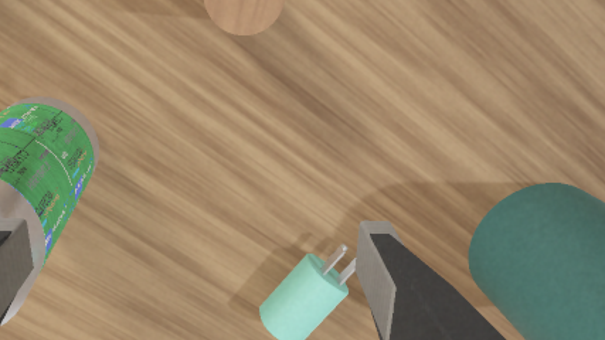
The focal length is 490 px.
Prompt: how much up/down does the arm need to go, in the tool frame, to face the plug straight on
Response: down: 4.5 inches

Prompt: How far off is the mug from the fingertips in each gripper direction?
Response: right: 6.9 inches; down: 3.1 inches; forward: 3.1 inches

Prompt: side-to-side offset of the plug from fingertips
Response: right: 2.0 inches

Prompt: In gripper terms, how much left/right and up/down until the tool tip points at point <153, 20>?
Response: left: 1.3 inches; up: 1.6 inches

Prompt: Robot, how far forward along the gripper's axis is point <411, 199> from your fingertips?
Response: roughly 6.5 inches

